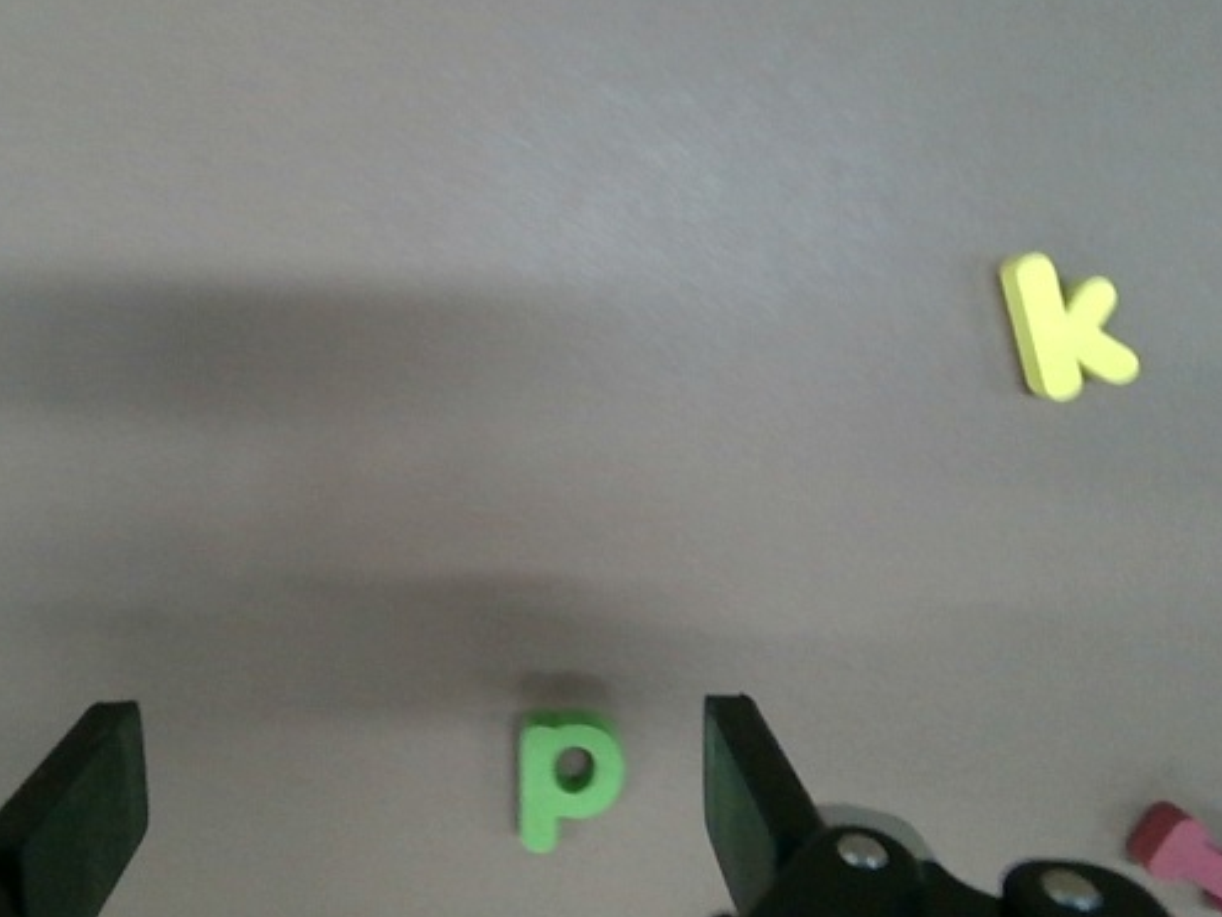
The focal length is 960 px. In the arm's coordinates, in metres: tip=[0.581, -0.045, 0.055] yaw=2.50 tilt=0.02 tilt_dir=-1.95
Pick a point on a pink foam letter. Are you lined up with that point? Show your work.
Pink foam letter: pixel (1203, 859)
Going straight down, the gripper lands at: (441, 596)
Offset right in the image ≈ 0.182 m
Offset up in the image ≈ -0.065 m
Image right, in the arm's axes = (cos(yaw), sin(yaw)) = (cos(2.50), sin(2.50)) = (-0.801, 0.598)
Image up, in the arm's axes = (-sin(yaw), cos(yaw)) = (-0.598, -0.801)
Move = offset right × image right + offset up × image up = 0.182 × (-0.801, 0.598) + (-0.065) × (-0.598, -0.801) = (-0.107, 0.161) m
Target = tip + move = (0.581, -0.045) + (-0.107, 0.161) = (0.474, 0.116) m
Length of the move = √((-0.107)² + 0.161²) = 0.193 m
Lined up (within 0.02 m)? 0.193 ≥ 0.02, so no
